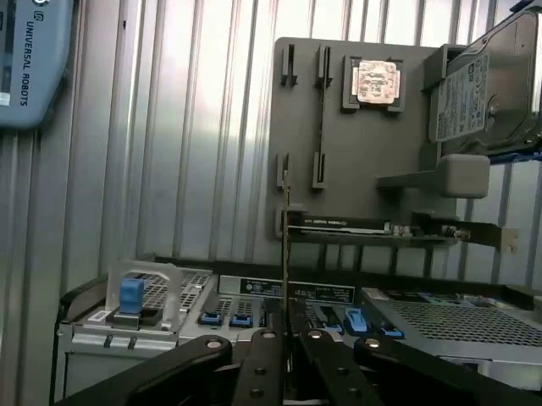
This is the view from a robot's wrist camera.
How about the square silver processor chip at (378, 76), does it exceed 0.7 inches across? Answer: Yes
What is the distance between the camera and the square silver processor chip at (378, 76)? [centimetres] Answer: 33.7 centimetres
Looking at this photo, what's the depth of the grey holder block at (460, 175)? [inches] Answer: 8.7 inches
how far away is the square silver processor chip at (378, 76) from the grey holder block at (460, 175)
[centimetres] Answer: 16.3 centimetres
